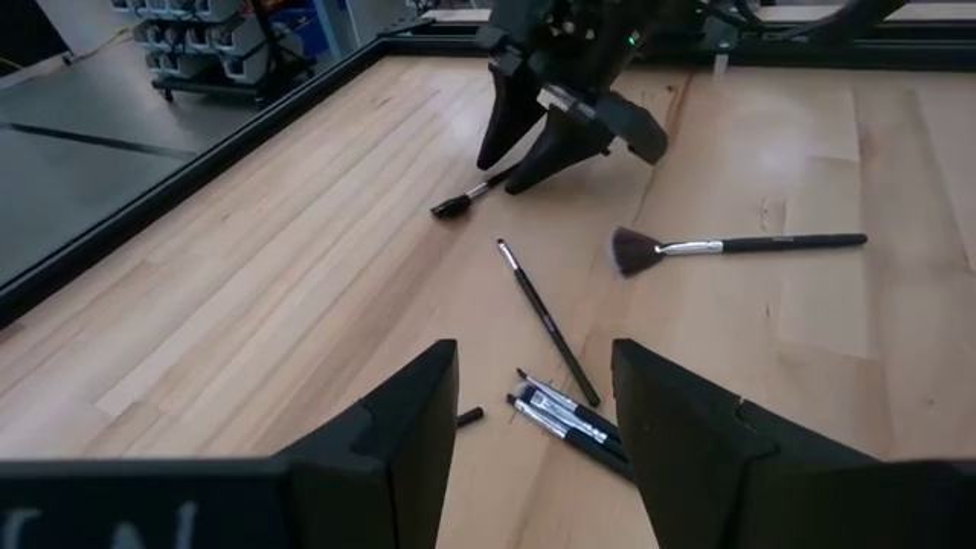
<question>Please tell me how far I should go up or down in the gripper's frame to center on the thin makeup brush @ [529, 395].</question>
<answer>down 8.3 cm</answer>
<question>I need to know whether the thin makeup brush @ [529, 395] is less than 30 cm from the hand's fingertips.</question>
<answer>yes</answer>
